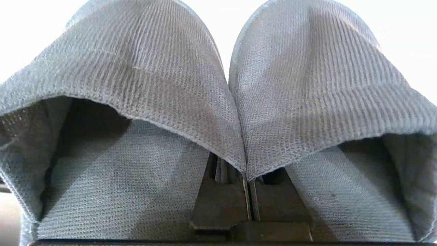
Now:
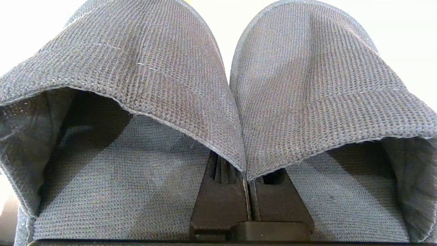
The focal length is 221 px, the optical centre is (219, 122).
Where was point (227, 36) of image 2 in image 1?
[237, 14]
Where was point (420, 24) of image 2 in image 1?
out of view
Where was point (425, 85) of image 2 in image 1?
out of view
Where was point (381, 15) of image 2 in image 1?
out of view
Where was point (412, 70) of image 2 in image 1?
out of view
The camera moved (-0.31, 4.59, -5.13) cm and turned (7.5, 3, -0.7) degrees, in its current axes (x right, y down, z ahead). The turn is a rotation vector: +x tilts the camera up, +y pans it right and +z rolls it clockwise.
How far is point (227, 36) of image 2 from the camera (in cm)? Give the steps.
Same point in image 1: (237, 14)
Lens distortion: small
Corrected for the turn = (237, 14) rotated by (-7.5, -3, 0.7) degrees = (226, 48)
Parallax in y = 48 - 36 = 12 px
Pixels from centre = 48 - 122 = -74 px
Depth = (focal length × move down - pixels from centre × move ahead) / parallax = (221 × 4.59 - (-74) × (-5.13)) / 12 = (1014.39 - 379.62) / 12 = 634.77 / 12 = 52.9 cm
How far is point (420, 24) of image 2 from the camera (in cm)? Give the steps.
Same point in image 1: out of view, so can't triangulate
Depth ≈ 53.4 cm
